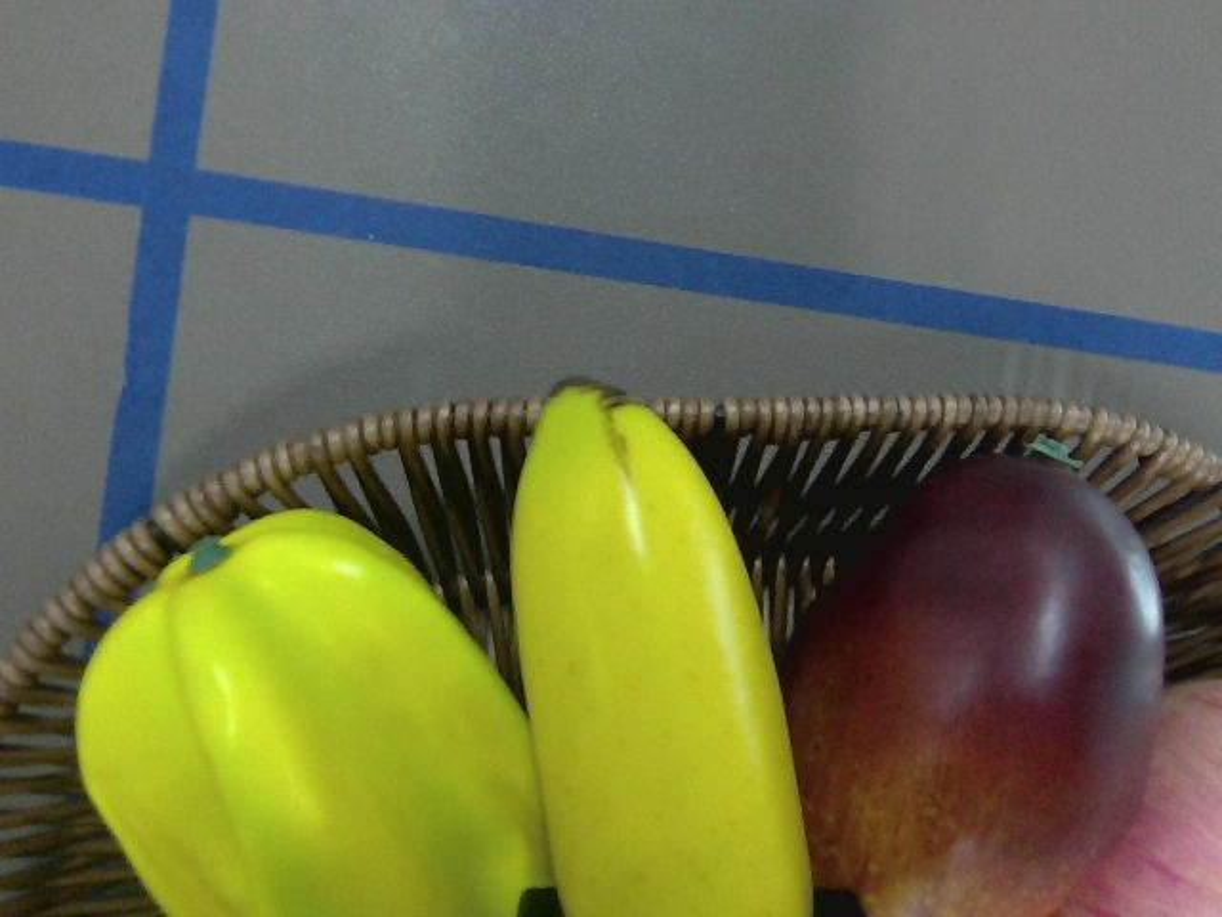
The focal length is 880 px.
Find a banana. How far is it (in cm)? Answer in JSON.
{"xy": [673, 810], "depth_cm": 12.1}
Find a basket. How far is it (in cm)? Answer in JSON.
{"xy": [808, 472], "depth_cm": 18.1}
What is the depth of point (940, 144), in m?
0.214
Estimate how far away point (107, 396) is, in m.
0.192
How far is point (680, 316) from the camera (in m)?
0.207
